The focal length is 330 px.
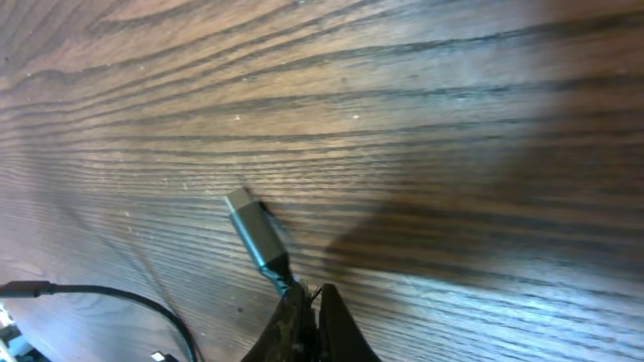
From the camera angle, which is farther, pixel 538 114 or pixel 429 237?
pixel 429 237

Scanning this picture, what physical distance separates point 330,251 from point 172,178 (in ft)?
0.25

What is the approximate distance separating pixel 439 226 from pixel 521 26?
0.155ft

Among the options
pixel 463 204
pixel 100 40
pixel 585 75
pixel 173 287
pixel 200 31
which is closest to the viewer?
pixel 585 75

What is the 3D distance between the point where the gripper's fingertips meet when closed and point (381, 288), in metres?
0.02

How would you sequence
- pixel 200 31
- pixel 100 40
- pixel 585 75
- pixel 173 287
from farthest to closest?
pixel 173 287 > pixel 100 40 > pixel 200 31 > pixel 585 75

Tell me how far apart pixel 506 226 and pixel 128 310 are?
266 mm

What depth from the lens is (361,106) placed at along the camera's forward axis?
8.1 cm

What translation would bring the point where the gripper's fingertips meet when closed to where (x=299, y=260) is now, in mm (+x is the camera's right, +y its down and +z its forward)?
(-7, -6, 22)

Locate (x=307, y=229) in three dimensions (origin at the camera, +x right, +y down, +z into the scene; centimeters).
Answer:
(-0.4, 1.7, 10.8)

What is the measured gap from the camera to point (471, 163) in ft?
0.24

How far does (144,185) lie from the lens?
0.15 m

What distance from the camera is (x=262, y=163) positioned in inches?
4.20

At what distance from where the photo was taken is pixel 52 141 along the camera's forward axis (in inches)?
7.42

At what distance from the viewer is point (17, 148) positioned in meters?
0.23

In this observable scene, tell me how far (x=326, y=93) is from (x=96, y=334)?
38.5cm

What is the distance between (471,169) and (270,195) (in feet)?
0.21

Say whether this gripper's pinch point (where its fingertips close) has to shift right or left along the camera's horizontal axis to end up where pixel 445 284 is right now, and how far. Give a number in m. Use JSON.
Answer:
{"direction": "right", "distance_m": 0.035}

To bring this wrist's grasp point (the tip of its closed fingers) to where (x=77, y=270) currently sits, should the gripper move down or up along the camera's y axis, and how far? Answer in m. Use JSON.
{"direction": "down", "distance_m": 0.042}

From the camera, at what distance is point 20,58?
167 millimetres

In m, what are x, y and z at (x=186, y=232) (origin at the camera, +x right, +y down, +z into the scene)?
(-0.061, 0.024, 0.150)

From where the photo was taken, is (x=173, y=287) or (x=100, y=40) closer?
(x=100, y=40)

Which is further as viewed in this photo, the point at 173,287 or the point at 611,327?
the point at 173,287

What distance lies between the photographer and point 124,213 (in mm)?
178

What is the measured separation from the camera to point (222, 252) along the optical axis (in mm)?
141

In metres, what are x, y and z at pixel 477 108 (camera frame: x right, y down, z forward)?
(0.033, -0.015, 0.068)

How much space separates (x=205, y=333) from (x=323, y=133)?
0.15 meters
